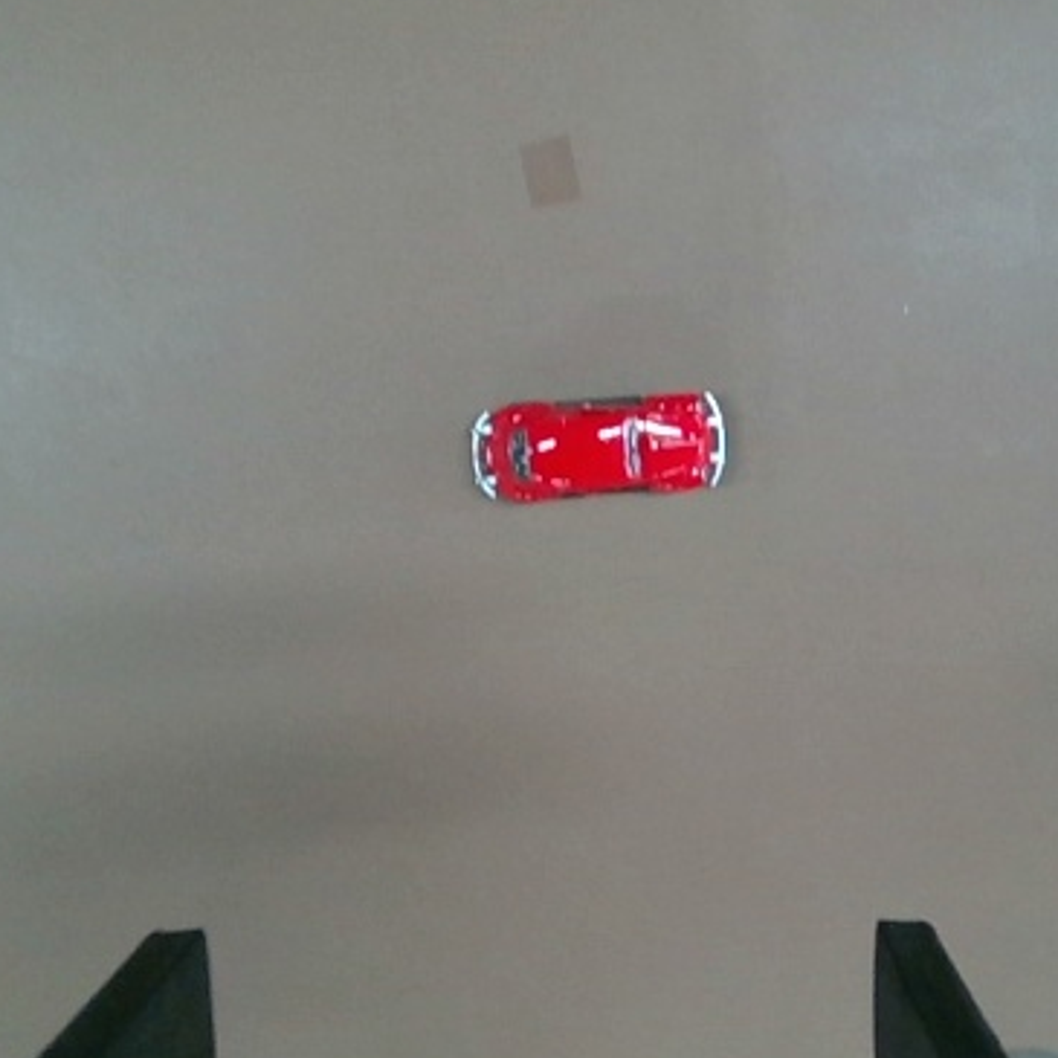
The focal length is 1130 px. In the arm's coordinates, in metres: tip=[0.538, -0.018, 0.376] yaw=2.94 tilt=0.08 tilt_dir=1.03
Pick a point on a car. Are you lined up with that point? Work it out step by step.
Car: pixel (569, 450)
Going straight down, the gripper lands at: (619, 525)
Offset right in the image ≈ -0.020 m
Offset up in the image ≈ 0.039 m
Image right, in the arm's axes = (cos(yaw), sin(yaw)) = (cos(2.94), sin(2.94)) = (-0.980, 0.200)
Image up, in the arm's axes = (-sin(yaw), cos(yaw)) = (-0.200, -0.980)
Move = offset right × image right + offset up × image up = -0.020 × (-0.980, 0.200) + 0.039 × (-0.200, -0.980) = (0.012, -0.042) m
New position = tip + move = (0.538, -0.018) + (0.012, -0.042) = (0.550, -0.060) m
Length of the move = √(0.012² + (-0.042)²) = 0.044 m
Lined up (within 0.02 m)? 0.044 ≥ 0.02, so no
